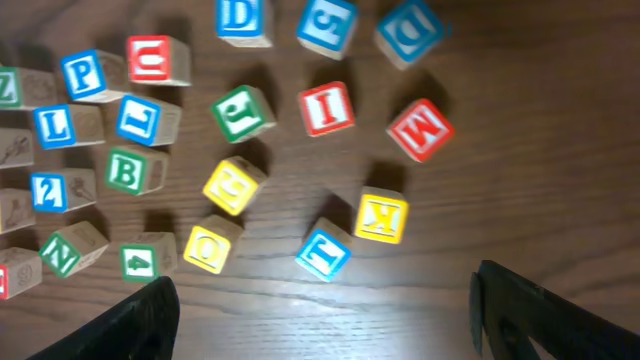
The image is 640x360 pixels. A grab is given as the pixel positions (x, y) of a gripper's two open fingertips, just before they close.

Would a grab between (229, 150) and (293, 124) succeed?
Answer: No

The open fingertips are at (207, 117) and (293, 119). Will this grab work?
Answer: Yes

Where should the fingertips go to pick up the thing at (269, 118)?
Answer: [[220, 131], [280, 98]]

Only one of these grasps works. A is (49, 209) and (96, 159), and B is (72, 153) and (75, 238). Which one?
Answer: A

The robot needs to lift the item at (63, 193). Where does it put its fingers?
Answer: [[55, 161], [93, 212]]

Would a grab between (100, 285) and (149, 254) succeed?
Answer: No

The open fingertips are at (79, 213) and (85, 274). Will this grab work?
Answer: Yes

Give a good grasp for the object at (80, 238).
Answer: [[62, 224], [105, 266]]

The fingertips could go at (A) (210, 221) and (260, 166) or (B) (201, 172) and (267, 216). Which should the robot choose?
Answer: B

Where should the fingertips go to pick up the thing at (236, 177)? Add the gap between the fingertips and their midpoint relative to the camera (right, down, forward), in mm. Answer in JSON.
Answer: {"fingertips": [[214, 161], [269, 203]], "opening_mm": 53, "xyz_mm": [-58, 3, 250]}

